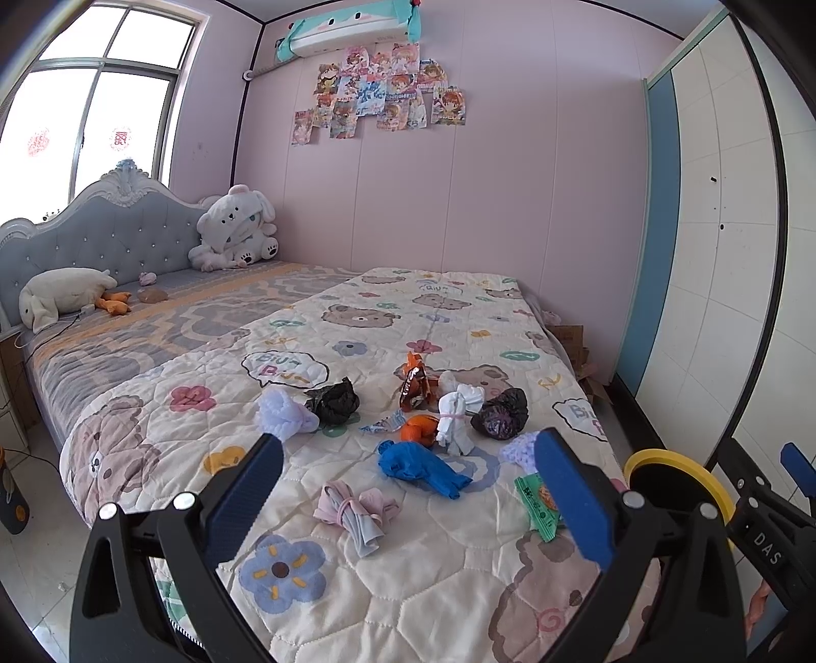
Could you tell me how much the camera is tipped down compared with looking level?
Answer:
17°
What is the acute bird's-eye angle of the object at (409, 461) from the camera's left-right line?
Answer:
21°
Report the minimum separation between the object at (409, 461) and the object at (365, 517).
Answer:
26 mm
